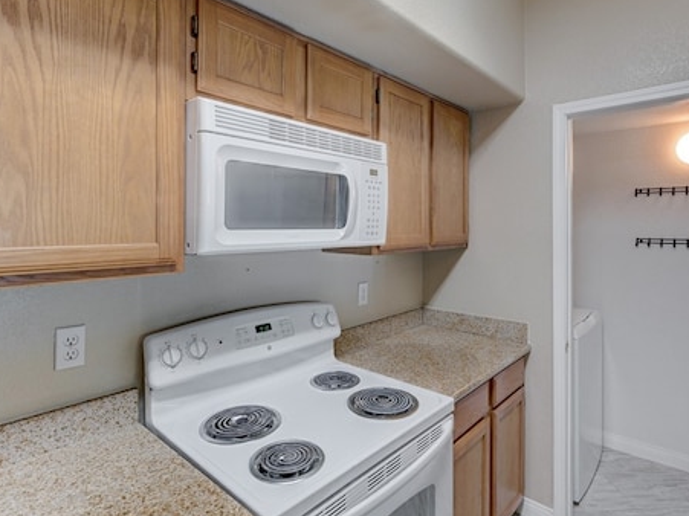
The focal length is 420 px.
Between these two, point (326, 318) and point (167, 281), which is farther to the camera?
point (326, 318)

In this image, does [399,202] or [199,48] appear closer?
[199,48]

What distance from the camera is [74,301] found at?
3.97 ft

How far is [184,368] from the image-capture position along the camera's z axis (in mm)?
1330

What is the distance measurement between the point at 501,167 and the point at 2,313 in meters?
2.01

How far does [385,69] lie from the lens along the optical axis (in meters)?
1.63

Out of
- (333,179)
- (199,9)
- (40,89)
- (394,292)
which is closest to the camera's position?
(40,89)

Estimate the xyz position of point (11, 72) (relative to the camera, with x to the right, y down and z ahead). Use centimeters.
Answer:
(-65, -37, 84)

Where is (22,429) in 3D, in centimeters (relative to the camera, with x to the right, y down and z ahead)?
(-80, 43, 113)

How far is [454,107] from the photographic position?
80.7 inches

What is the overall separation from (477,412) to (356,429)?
669 millimetres

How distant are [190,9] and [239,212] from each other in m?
0.55

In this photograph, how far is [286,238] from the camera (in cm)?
123

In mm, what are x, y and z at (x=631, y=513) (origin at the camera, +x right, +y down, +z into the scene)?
(1500, 1327, 2161)

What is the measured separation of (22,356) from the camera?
3.76 feet

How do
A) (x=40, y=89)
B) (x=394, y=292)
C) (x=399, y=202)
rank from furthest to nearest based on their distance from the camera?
(x=394, y=292) → (x=399, y=202) → (x=40, y=89)

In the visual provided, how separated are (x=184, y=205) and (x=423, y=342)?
140cm

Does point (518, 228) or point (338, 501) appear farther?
point (518, 228)

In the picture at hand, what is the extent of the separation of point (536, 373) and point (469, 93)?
4.53 ft

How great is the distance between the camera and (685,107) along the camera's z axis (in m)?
2.21

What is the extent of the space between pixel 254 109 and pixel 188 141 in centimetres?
24

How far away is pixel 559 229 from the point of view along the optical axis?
1.88 m

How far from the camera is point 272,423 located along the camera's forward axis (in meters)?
1.29
